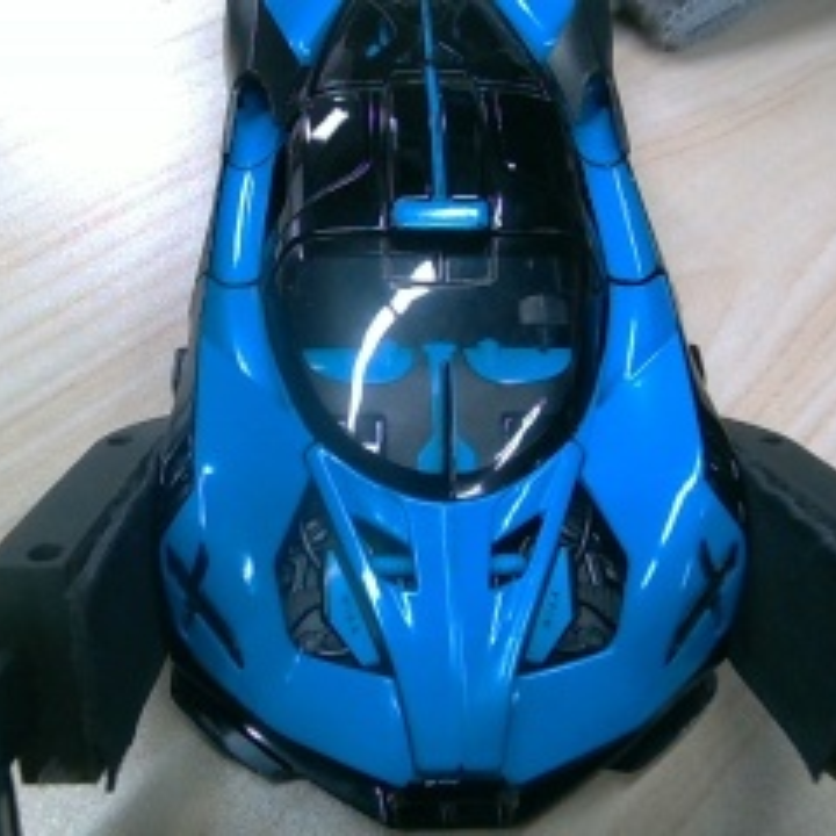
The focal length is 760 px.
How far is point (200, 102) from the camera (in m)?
0.157
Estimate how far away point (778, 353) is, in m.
0.125
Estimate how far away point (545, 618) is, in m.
0.074
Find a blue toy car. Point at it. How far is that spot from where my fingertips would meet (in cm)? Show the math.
Where the fingertips would meet: pixel (427, 468), depth ≈ 11.4 cm
Blue toy car: pixel (451, 559), depth ≈ 7.5 cm
Ahead = object depth - fingertip depth = 7.5 - 11.4 = -3.9 cm
Right of the fingertips ≈ -0.1 cm
Down from the fingertips ≈ 0.6 cm
Straight-line distance = √(ahead² + right² + down²) = √((-3.9)² + (-0.1)² + 0.6²) = 3.9 cm
